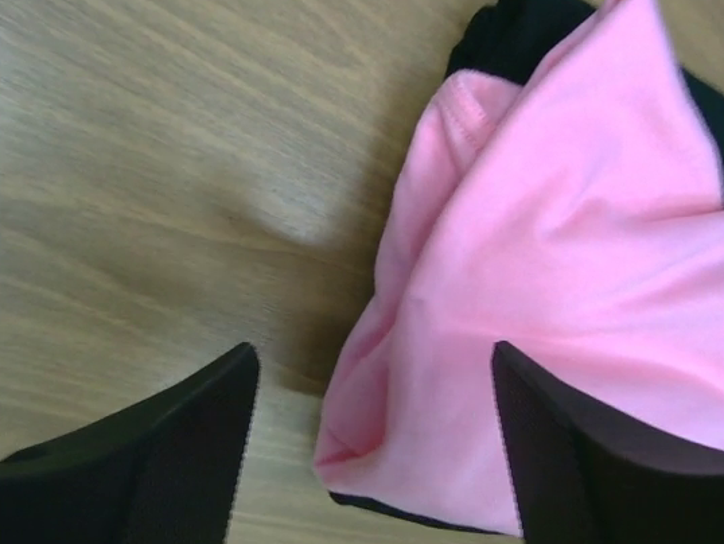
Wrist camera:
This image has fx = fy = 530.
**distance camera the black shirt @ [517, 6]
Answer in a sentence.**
Seen from the camera, the black shirt @ [517, 6] lies at a depth of 18.9 cm.

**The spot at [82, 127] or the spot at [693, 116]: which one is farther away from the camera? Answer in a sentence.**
Seen from the camera, of the spot at [82, 127] and the spot at [693, 116] the further one is the spot at [693, 116].

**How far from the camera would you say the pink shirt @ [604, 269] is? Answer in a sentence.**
The image puts the pink shirt @ [604, 269] at a depth of 19.4 cm.

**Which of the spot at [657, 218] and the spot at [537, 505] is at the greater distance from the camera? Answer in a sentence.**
Of the spot at [657, 218] and the spot at [537, 505], the one sitting further away is the spot at [657, 218].

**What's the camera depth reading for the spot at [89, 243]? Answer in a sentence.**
The z-distance from the camera to the spot at [89, 243] is 17.5 cm.

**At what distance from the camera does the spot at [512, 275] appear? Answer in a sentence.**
The spot at [512, 275] has a depth from the camera of 18.2 cm.

